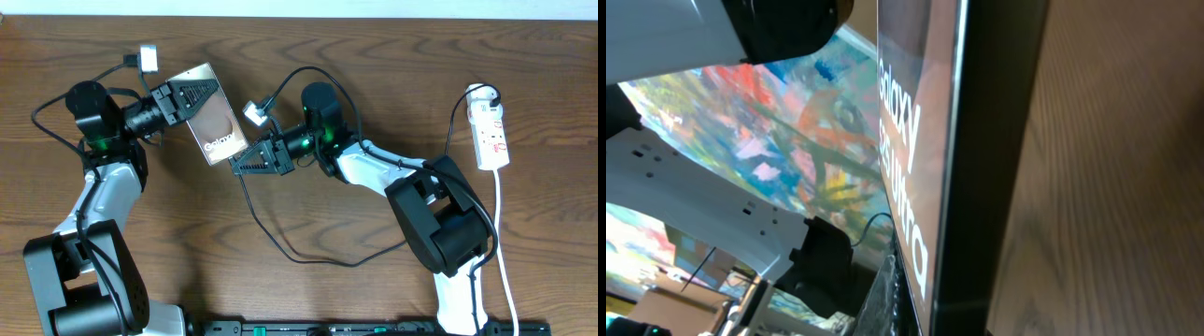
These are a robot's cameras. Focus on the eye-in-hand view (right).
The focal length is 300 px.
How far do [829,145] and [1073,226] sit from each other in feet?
3.038

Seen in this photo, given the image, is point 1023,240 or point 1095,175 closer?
point 1095,175

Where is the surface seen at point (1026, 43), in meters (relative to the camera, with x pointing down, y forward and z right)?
(-0.017, 0.040, 0.017)

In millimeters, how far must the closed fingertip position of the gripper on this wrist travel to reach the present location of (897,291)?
25

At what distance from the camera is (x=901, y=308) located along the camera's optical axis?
0.064 m

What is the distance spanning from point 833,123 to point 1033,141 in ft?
2.468

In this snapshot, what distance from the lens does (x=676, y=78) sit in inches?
39.21

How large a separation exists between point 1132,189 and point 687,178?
0.376 metres

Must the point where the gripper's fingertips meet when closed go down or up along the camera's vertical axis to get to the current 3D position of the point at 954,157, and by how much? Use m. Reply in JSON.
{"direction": "up", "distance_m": 0.036}

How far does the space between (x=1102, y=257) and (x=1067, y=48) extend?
11.29 inches

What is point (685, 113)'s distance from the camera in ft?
3.647

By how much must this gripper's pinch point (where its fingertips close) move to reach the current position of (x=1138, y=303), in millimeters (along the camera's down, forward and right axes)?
(51, 92, 147)

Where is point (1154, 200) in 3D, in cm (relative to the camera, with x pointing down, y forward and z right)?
(2.4, 20.9, 17.5)

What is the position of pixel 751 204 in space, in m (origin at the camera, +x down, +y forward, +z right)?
(0.039, 0.310, -0.155)

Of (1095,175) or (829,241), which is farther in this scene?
(829,241)

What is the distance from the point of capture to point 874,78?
2.729ft

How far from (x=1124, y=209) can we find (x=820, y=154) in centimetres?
101.9

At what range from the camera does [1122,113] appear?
268mm

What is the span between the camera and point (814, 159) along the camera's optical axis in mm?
1149

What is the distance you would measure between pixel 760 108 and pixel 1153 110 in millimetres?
1037

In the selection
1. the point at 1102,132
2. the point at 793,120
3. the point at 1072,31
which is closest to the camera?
the point at 1102,132

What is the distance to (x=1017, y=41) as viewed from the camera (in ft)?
0.132

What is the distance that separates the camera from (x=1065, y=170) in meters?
0.290

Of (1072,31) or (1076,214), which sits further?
(1072,31)

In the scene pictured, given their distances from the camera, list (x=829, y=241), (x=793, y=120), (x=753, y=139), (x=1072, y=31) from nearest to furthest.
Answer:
(x=829, y=241), (x=1072, y=31), (x=793, y=120), (x=753, y=139)

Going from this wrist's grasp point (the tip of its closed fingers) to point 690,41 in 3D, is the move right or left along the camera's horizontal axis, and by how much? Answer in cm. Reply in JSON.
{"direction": "left", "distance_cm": 11.8}

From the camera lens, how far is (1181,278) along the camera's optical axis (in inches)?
6.89
